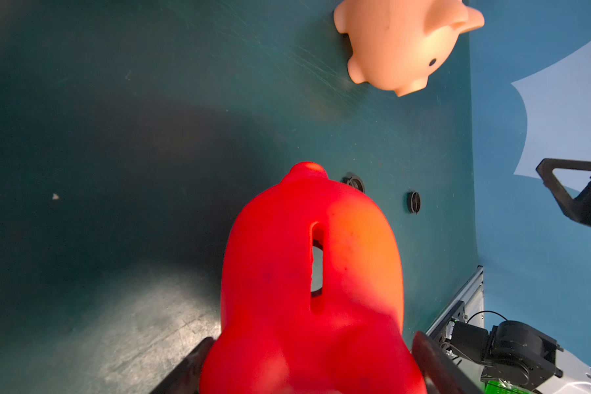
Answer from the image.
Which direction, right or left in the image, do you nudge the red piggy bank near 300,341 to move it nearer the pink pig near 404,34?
right
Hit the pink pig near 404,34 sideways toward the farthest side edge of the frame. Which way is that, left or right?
left
